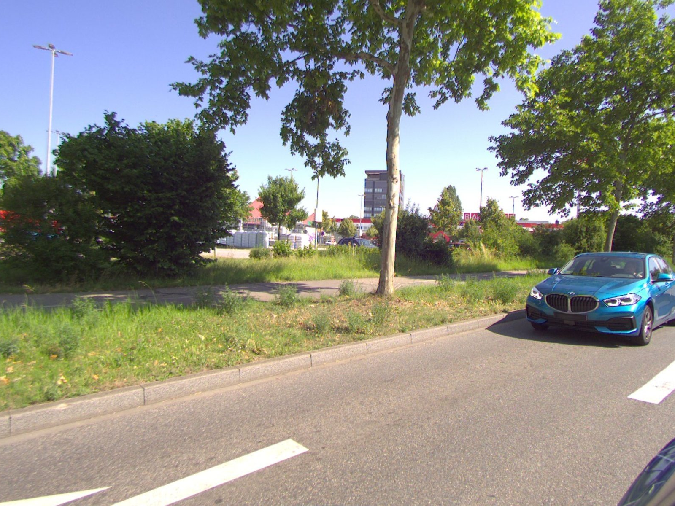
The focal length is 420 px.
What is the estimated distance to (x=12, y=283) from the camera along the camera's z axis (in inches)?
440

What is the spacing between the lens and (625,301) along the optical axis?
21.5 feet

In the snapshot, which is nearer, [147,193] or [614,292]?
[614,292]

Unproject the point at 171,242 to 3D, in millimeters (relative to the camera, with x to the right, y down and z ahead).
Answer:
(-5076, -321, 12759)

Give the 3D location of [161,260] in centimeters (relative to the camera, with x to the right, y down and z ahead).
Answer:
(-557, 24, 1318)

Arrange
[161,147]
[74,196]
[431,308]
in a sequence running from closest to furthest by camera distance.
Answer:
[431,308] < [74,196] < [161,147]

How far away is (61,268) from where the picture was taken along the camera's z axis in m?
11.1

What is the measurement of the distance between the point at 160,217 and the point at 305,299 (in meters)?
5.78

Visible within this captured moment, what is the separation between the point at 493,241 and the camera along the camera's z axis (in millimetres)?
28084

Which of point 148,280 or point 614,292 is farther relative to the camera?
point 148,280

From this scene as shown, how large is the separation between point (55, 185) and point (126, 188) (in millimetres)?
1736

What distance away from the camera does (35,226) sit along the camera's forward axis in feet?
35.8

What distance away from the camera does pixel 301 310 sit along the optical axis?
7968 mm

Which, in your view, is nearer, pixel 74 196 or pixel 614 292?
pixel 614 292

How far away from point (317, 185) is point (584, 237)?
79.1ft

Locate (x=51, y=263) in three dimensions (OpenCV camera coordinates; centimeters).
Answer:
(-742, 27, 1081)

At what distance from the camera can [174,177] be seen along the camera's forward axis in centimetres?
1273

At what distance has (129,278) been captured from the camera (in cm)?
1207

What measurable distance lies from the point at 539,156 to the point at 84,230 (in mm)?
19328

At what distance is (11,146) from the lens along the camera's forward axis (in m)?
27.6

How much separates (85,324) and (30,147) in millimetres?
30332

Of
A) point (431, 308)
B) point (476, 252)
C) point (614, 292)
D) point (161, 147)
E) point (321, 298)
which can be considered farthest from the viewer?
point (476, 252)

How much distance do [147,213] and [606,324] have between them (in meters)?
11.1
